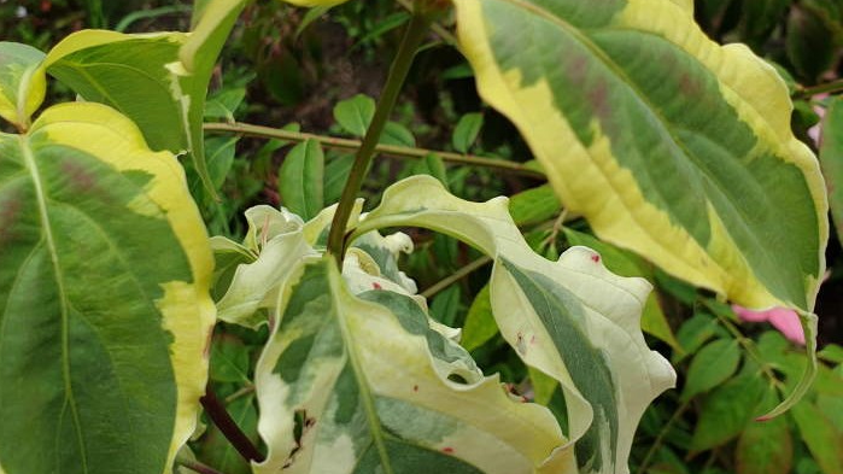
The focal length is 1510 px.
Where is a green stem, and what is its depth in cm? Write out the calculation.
Location: (379, 148)
Edge pixels: (203, 124), (543, 173)
Span in pixels = √((543 − 203)² + (173 − 124)²) = 344 px
Physical span ≈ 10.1 cm
Distance from the camera = focal length × physical span / span in pixels = 1510 × 10.1 / 344 = 44.3 cm
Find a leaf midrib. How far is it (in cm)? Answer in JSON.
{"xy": [63, 339], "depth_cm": 27.7}
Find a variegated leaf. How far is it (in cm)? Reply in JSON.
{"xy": [63, 323], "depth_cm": 27.7}
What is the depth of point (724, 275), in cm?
25.9
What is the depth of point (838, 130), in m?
0.395
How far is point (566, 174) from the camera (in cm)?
25.4
